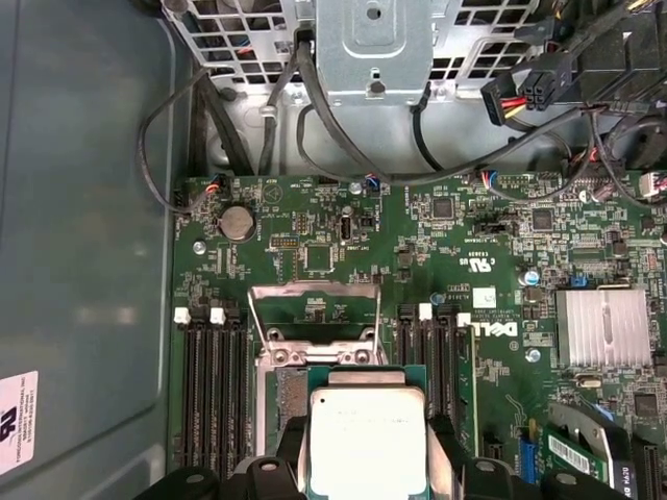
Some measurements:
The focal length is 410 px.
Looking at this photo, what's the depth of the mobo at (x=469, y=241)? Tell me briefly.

24.3 centimeters from the camera.

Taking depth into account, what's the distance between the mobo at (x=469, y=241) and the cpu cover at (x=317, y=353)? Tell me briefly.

Roughly 11.0 centimeters in a straight line.

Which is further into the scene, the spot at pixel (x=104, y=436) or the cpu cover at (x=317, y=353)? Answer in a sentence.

The cpu cover at (x=317, y=353) is farther.

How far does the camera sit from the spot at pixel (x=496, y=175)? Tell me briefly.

Depth: 23.2 centimeters.

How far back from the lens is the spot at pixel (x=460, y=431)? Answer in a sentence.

Its depth is about 22.7 centimeters.

